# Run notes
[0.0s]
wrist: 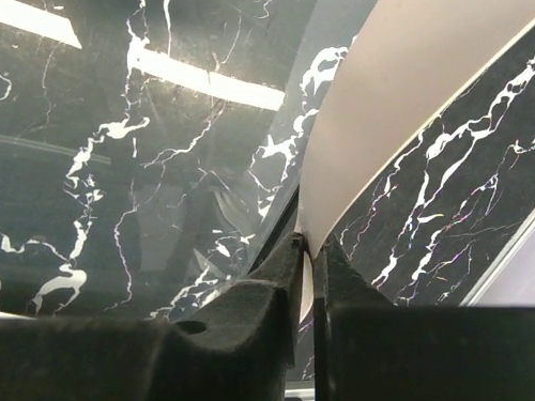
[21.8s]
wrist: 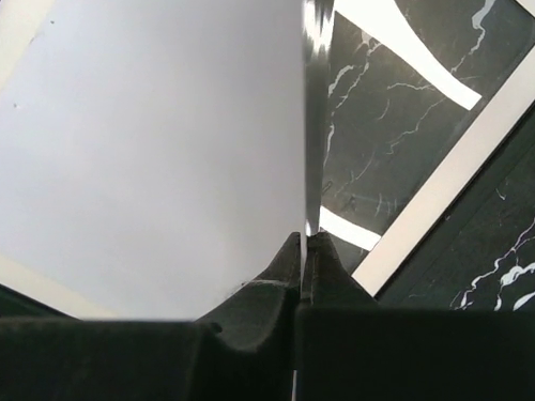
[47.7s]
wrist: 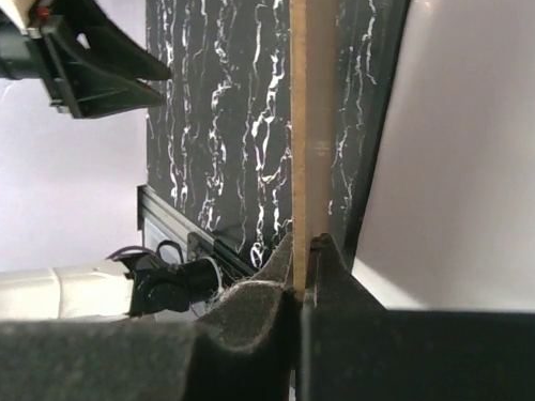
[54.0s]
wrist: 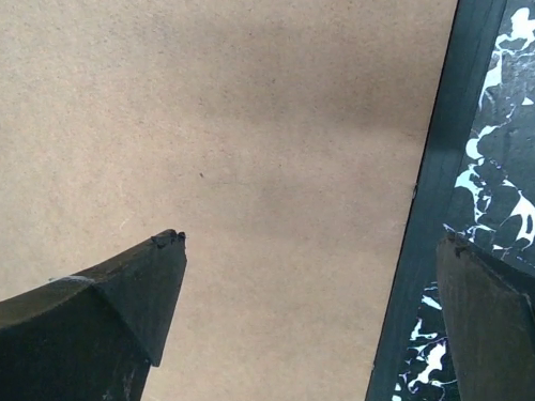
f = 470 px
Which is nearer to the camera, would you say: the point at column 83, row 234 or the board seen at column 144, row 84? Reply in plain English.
The board seen at column 144, row 84 is closer to the camera.
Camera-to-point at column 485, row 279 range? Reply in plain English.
Roughly 3.8 inches.
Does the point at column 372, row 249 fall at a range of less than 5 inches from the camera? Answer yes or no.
No
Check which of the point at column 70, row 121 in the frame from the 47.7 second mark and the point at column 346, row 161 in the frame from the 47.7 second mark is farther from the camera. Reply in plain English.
The point at column 70, row 121 in the frame from the 47.7 second mark sits farther back.
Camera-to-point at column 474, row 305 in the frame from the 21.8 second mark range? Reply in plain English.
14.3 inches, roughly.
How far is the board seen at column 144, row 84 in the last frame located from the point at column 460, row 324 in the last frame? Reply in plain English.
My estimate is 6.4 inches.
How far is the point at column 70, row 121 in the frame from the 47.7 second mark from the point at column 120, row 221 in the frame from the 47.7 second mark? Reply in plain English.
About 8.5 inches, straight-line.
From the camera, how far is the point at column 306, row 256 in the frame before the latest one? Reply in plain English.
4.3 inches.
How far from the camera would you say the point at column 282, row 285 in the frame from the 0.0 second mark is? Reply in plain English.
4.0 inches from the camera.
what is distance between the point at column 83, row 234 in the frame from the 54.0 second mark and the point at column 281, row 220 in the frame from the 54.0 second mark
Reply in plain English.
Around 4.3 inches.
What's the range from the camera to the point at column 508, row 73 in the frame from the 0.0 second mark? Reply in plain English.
Somewhere near 11.0 inches.
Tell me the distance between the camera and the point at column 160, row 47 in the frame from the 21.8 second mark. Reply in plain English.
The depth is 11.6 inches.
